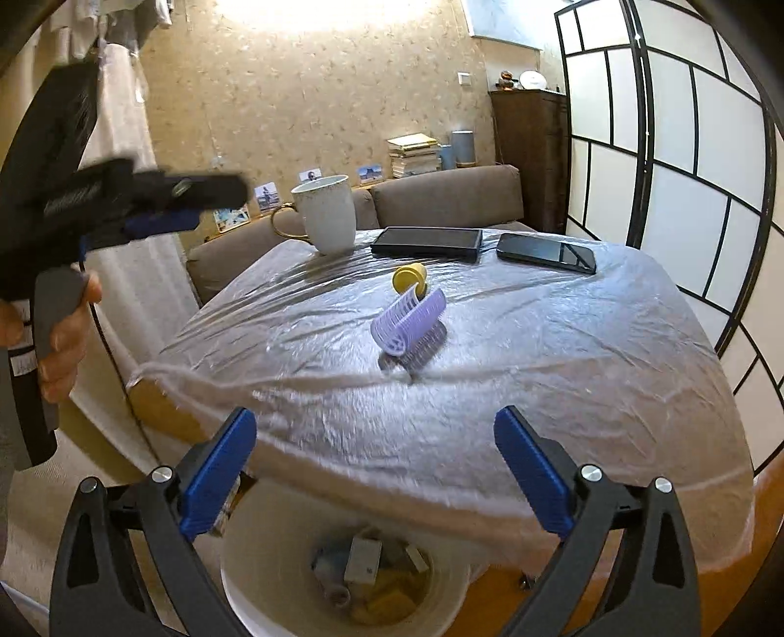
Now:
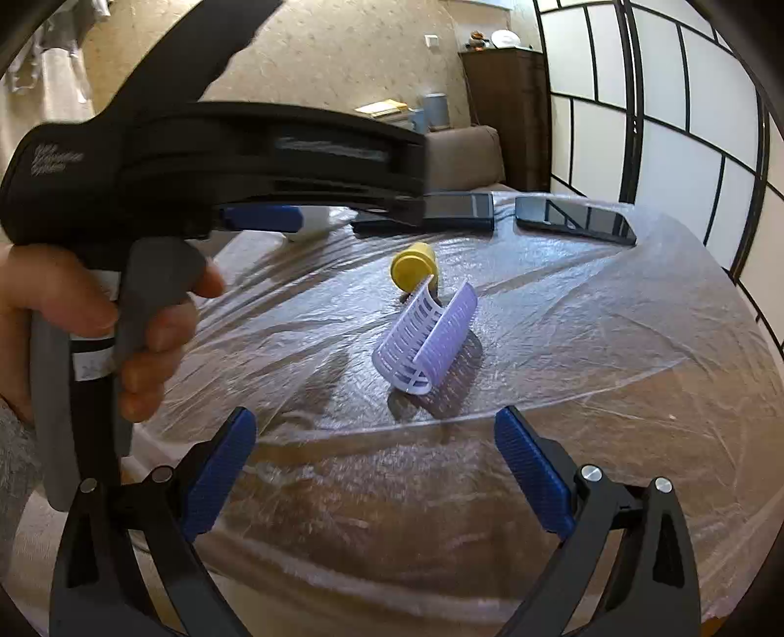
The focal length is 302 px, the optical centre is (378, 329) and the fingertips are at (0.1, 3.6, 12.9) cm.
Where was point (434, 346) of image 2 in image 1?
[410, 321]
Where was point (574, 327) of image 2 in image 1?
[520, 325]
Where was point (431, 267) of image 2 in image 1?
[420, 279]
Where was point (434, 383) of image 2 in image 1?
[408, 350]
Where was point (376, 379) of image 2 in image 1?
[372, 346]
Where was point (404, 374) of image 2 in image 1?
[391, 344]
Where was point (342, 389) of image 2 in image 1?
[349, 351]
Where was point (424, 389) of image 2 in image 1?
[401, 352]
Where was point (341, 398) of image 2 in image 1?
[348, 356]
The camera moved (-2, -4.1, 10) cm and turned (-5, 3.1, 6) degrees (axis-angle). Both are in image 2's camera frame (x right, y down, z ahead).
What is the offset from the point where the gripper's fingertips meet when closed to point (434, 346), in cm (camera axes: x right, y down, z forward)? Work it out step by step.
In image 1: (410, 321)
Lens distortion: small
Without the rotation = (410, 321) rotated by (5, -3.1, -6) degrees = (391, 292)
Disparity in y = 292 - 346 = -54 px
Pixels from centre = 292 - 329 = -37 px
Depth = (focal length * move down - pixels from centre * move ahead) / disparity = (302 * (-4.1) - (-37) * 10) / (-54) = (-1238.2 - (-370)) / (-54) = -868.2 / (-54) = 16.1 cm
Right of the camera = (x - centre x) * depth / focal length = (434 - 378) * 16.1 / 302 = 3.0 cm
Down from the camera = (y - centre y) * depth / focal length = (346 - 329) * 16.1 / 302 = 0.9 cm
From the fingertips = (right, down, depth) - fingertips = (3.0, 0.9, 16.1) - (0.1, 3.6, 12.9) = (2.9, -2.7, 3.2) cm
If I closed now, would that point be between the fingertips? no
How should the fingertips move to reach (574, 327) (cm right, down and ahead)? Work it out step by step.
In image 1: (520, 325)
Lens distortion: too large to triangulate
Estimated depth ~ 19.1 cm
Right of the camera ~ 14.6 cm
Down from the camera ~ -0.2 cm
From the fingertips = (right, down, depth) - fingertips = (14.6, -0.2, 19.1) - (0.1, 3.6, 12.9) = (14.5, -3.8, 6.2) cm
If I closed now, would that point be between the fingertips? no
